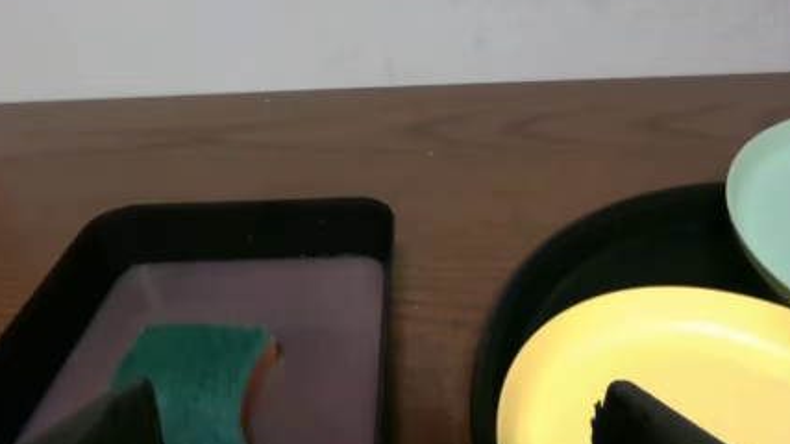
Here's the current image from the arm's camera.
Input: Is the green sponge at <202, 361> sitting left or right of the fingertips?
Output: left
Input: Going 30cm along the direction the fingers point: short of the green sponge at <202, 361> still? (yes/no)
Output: no
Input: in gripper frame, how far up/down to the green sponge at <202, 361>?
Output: 11.7cm down
